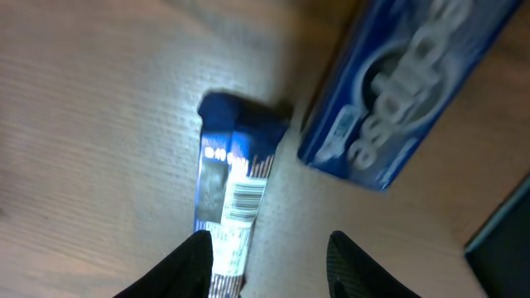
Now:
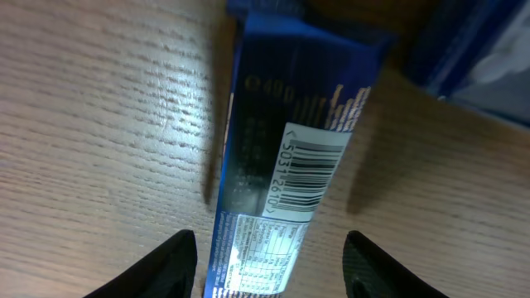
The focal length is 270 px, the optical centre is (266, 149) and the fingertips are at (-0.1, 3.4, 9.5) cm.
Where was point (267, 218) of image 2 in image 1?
[224, 225]
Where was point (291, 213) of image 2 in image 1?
[238, 222]
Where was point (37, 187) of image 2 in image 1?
[85, 197]
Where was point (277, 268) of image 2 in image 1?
[234, 257]
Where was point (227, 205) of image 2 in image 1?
[199, 217]
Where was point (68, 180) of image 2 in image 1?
[105, 194]
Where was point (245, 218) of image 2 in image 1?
[211, 224]
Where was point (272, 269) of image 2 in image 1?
[231, 258]
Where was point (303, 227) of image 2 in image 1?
[246, 231]
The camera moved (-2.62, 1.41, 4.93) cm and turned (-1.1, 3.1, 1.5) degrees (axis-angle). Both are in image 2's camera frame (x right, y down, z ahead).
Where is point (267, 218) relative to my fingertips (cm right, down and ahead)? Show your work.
In image 1: (224, 225)
Lens distortion: small
With the camera's turn undone = (224, 225) rotated by (1.1, -3.1, -1.5) degrees = (211, 221)
Parallax in x = 211 − 267 = -56 px
Pixels from centre = 211 − 266 = -55 px
Depth = (focal length × move right − pixels from centre × move ahead) / parallax = (270 × (-2.62) − (-55) × 4.93) / (-56) = (-707.4 − (-271.15)) / (-56) = -436.25 / (-56) = 7.8 cm
Right of the camera = (x − centre x) × depth / focal length = (267 − 266) × 7.8 / 270 = 0.0 cm
Down from the camera = (y − centre y) × depth / focal length = (218 − 149) × 7.8 / 270 = 2.0 cm
From the fingertips = (right, down, depth) − fingertips = (0.0, 2.0, 7.8) − (-0.1, 3.4, 9.5) = (0.1, -1.4, -1.7) cm
Between the fingers? no
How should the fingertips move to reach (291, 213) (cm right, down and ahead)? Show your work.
In image 1: (238, 222)
Lens distortion: small
With the camera's turn undone = (238, 222) rotated by (1.1, -3.1, -1.5) degrees = (225, 218)
Parallax in x = 225 − 291 = -66 px
Pixels from centre = 225 − 266 = -41 px
Depth = (focal length × move right − pixels from centre × move ahead) / parallax = (270 × (-2.62) − (-41) × 4.93) / (-66) = (-707.4 − (-202.13)) / (-66) = -505.27 / (-66) = 7.7 cm
Right of the camera = (x − centre x) × depth / focal length = (291 − 266) × 7.7 / 270 = 0.7 cm
Down from the camera = (y − centre y) × depth / focal length = (213 − 149) × 7.7 / 270 = 1.8 cm
From the fingertips = (right, down, depth) − fingertips = (0.7, 1.8, 7.7) − (-0.1, 3.4, 9.5) = (0.8, -1.6, -1.8) cm
Between the fingers? no
